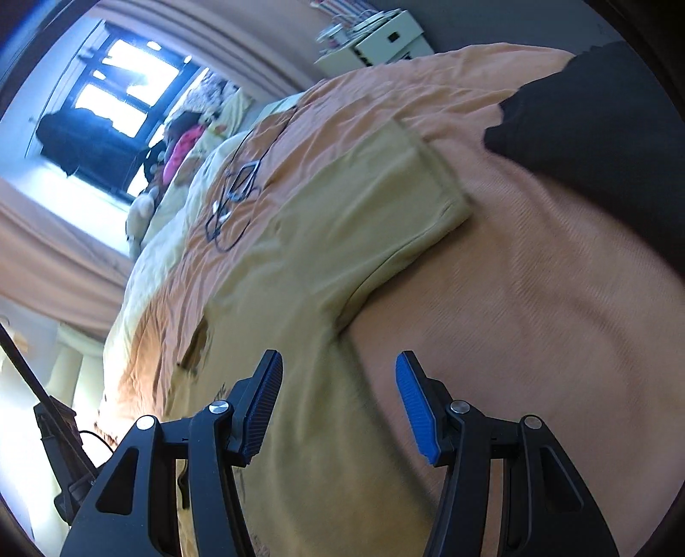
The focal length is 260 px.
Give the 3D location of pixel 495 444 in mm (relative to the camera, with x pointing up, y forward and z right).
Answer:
(-47, 60, 49)

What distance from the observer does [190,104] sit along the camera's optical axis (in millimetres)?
1116

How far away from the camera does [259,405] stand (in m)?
0.086

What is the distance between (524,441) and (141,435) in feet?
0.386

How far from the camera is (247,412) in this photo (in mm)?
78

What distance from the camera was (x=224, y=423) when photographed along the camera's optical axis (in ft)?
0.236

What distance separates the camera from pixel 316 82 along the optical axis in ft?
3.495

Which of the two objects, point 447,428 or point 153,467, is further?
point 447,428

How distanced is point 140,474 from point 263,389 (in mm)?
57

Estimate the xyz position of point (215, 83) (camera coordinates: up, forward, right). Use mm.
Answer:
(1181, 1078, -676)

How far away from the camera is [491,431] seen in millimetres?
65

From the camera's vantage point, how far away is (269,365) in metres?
0.107

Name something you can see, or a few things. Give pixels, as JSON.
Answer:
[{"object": "window", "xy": [116, 86]}]

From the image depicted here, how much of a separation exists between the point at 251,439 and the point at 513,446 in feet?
0.271

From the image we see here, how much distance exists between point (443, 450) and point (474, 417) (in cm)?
1.6

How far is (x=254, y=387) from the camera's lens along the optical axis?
0.300ft
